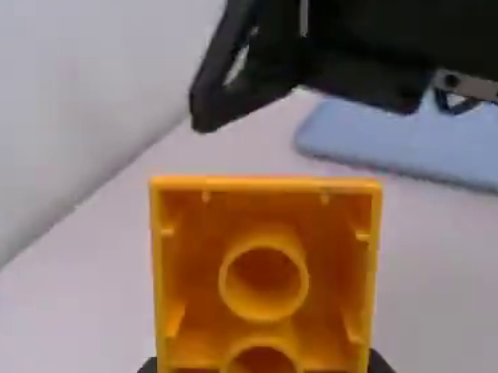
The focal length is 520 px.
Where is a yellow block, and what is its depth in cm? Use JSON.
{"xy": [265, 260], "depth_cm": 8.5}
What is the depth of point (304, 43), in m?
0.204
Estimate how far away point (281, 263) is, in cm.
8.5
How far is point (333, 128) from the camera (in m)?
0.650
